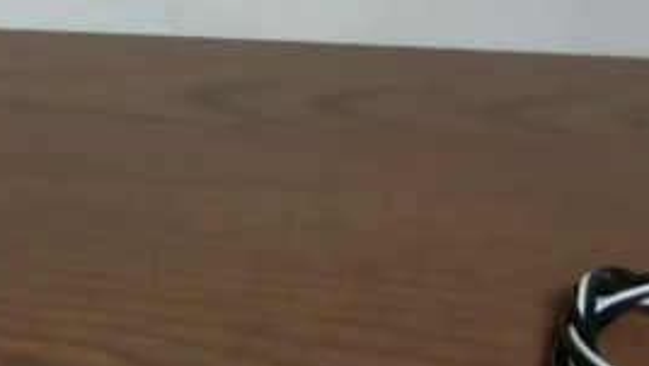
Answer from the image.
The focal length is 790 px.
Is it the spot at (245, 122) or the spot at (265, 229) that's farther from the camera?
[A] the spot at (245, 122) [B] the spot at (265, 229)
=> [A] the spot at (245, 122)
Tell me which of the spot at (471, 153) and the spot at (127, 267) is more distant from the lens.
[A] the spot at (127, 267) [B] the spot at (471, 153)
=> [B] the spot at (471, 153)
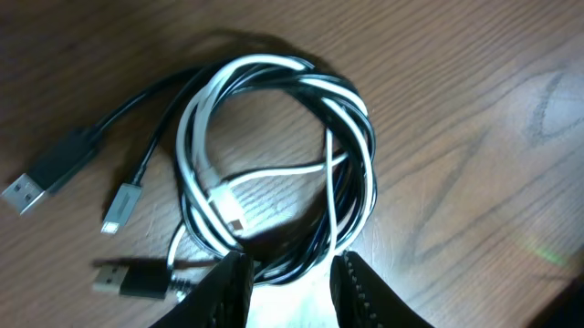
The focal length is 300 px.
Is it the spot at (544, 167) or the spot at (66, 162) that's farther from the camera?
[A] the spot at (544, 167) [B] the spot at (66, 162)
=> [A] the spot at (544, 167)
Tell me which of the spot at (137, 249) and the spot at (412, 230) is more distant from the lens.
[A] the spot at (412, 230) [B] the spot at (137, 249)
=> [A] the spot at (412, 230)
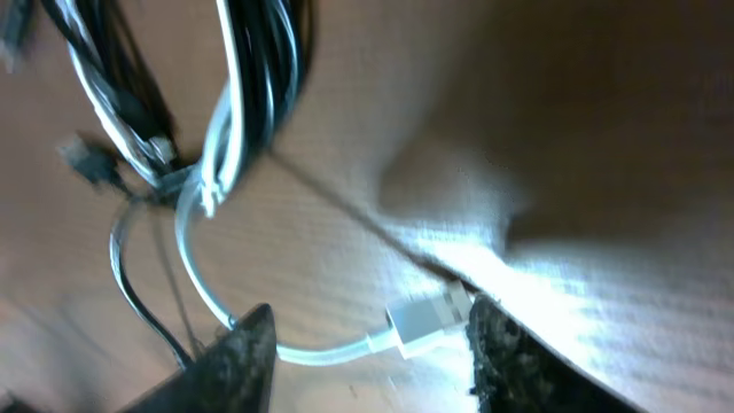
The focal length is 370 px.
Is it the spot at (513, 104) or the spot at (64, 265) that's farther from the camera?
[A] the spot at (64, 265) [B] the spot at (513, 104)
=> [A] the spot at (64, 265)
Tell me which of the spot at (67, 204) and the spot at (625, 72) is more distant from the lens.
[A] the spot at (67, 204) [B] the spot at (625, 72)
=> [A] the spot at (67, 204)
